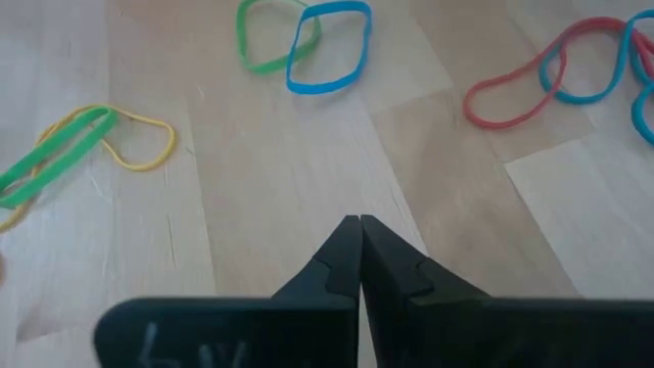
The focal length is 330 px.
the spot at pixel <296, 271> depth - 145 millimetres
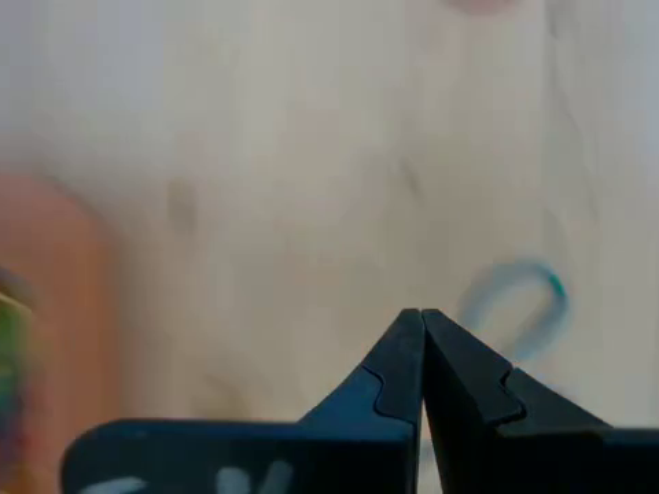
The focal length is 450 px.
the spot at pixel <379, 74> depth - 162 millimetres
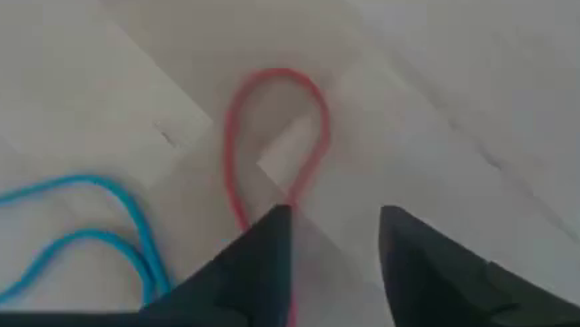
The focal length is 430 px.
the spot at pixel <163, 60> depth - 118 millimetres
